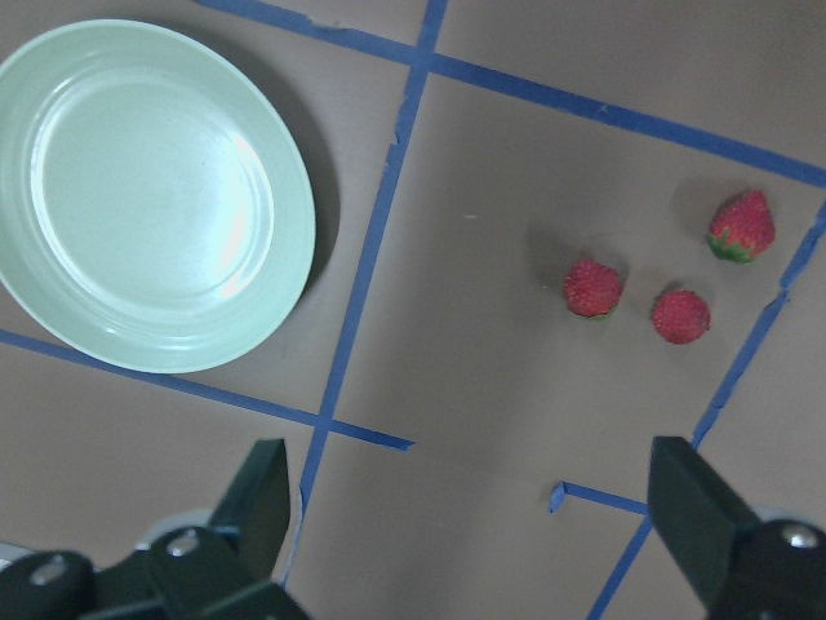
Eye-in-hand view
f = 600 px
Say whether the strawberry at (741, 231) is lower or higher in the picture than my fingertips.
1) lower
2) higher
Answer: 2
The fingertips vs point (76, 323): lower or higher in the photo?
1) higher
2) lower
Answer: 2
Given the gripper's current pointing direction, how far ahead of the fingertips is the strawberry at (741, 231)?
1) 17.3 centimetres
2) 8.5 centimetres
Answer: 1
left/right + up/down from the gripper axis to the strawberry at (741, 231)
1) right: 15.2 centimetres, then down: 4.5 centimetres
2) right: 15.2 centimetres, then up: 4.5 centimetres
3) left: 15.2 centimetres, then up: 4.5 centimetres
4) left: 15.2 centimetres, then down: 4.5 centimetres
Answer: 2
